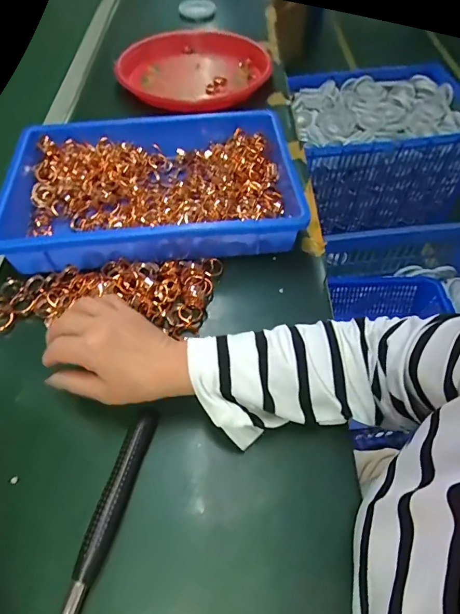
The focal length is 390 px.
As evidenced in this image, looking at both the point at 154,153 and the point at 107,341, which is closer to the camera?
the point at 107,341

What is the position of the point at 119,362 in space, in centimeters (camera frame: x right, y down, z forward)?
(-9.2, 4.7, 32.2)

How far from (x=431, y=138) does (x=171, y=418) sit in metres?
1.424

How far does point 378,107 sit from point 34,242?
4.285 ft

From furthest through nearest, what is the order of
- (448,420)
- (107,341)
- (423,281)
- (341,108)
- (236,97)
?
(341,108) > (423,281) > (236,97) > (107,341) > (448,420)

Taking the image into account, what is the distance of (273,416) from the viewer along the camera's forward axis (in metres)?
0.347

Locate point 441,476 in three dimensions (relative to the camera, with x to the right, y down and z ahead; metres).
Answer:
(0.130, 0.104, 0.238)

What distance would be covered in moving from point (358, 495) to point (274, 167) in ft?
1.337

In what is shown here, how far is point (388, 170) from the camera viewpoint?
1.337 meters

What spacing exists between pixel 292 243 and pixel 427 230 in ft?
2.336

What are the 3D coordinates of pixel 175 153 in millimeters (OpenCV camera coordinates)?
(-80, -226, 567)

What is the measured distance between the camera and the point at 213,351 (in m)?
0.344

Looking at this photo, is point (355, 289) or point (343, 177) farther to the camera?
point (343, 177)

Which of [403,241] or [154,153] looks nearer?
[154,153]

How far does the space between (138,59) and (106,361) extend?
638 mm

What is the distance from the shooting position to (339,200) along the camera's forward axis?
1351mm

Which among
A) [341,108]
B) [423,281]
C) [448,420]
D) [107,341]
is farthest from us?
[341,108]

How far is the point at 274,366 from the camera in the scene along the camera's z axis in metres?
0.345

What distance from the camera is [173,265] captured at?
469 millimetres

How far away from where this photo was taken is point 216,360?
0.339 metres

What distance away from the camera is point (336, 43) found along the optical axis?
153.9cm

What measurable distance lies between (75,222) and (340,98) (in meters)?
1.040

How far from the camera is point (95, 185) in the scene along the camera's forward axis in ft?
1.701
